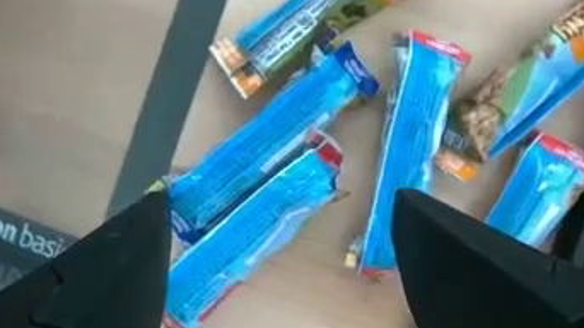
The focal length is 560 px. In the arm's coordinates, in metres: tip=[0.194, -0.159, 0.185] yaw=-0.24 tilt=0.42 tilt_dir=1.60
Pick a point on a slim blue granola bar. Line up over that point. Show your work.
Slim blue granola bar: at (306, 105)
Spot straight below the gripper: (303, 175)
Offset right in the image ≈ 0.001 m
Offset up in the image ≈ 0.036 m
Image right, in the arm's axes = (cos(yaw), sin(yaw)) = (cos(-0.24), sin(-0.24)) = (0.971, -0.238)
Image up, in the arm's axes = (-sin(yaw), cos(yaw)) = (0.238, 0.971)
Move = offset right · image right + offset up · image up = 0.001 · (0.971, -0.238) + 0.036 · (0.238, 0.971) = (0.010, 0.035) m
New position = tip + move = (0.194, -0.159) + (0.010, 0.035) = (0.204, -0.124) m
Distance to move = √(0.010² + 0.035²) = 0.036 m
Lined up before moving (within 0.02 m)? 0.036 ≥ 0.02, so no
